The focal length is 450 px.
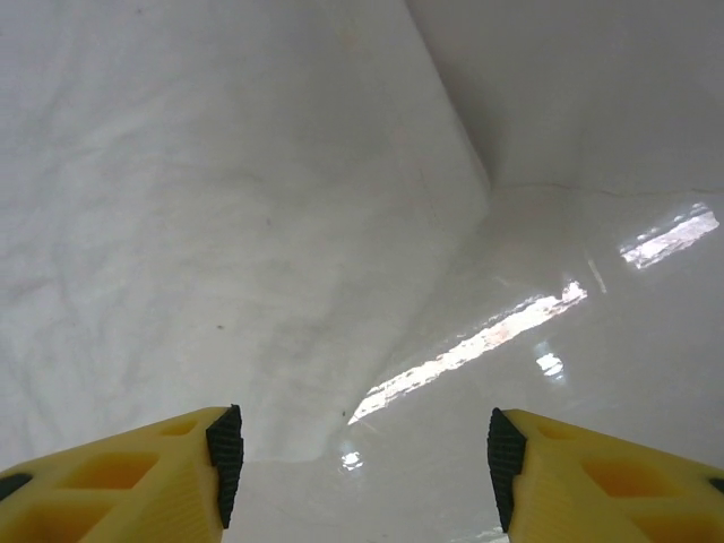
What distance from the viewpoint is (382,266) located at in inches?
5.58

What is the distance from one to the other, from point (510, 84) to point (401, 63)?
2.9 centimetres

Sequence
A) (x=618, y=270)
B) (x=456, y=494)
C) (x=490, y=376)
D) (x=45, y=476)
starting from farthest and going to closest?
1. (x=456, y=494)
2. (x=490, y=376)
3. (x=618, y=270)
4. (x=45, y=476)

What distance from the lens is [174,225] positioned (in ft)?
0.51

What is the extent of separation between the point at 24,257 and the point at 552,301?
20.1 cm

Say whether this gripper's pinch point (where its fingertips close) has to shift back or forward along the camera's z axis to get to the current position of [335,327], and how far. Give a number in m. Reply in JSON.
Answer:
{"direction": "forward", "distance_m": 0.060}

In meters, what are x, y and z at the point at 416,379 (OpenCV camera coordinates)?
(0.020, 0.037, 0.154)

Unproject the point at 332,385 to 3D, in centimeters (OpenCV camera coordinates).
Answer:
(-1.0, 4.2, 16.3)

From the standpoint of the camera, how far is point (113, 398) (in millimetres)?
196

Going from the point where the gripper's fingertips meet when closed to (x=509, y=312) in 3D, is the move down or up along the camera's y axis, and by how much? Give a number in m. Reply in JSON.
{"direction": "up", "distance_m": 0.021}

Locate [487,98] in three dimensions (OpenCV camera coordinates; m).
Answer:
(0.034, -0.046, 0.117)

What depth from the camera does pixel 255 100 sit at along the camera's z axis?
133 mm

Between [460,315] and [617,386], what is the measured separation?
0.172ft

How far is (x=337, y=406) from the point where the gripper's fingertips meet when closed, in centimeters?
7.5

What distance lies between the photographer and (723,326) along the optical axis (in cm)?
12.3

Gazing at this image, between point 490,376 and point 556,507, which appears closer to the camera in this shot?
point 556,507

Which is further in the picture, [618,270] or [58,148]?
[58,148]

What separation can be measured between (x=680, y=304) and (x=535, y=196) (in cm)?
5.1

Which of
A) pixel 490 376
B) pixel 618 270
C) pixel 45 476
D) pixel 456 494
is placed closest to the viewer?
pixel 45 476

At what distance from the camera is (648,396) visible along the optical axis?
5.32 inches

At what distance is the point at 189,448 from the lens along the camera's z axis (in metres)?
0.07

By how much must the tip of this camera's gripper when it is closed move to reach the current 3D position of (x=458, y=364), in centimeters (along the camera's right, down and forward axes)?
(3.2, -0.3, 5.4)

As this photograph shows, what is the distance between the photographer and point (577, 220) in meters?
0.12

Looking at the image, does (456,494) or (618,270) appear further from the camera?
(456,494)

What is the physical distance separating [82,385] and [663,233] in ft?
0.76

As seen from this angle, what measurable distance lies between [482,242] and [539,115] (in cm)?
3.7

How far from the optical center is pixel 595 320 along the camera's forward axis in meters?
0.13
